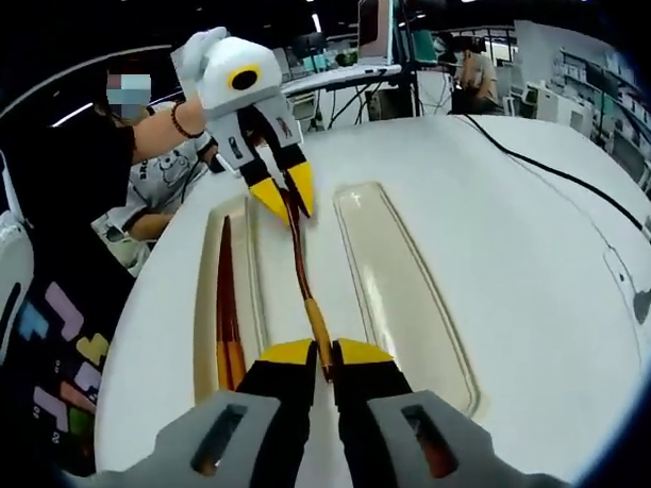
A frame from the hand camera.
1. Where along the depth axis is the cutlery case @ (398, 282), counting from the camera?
15.5 cm
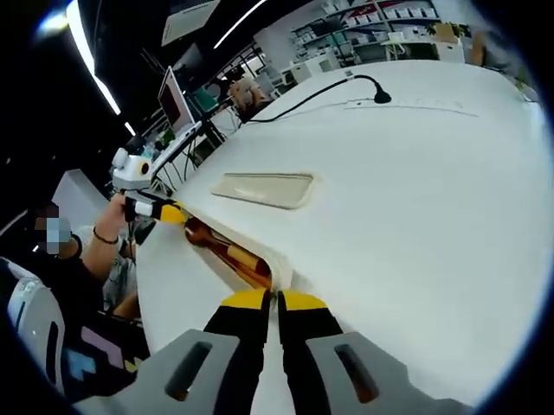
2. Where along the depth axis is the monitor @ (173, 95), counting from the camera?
49.1 cm
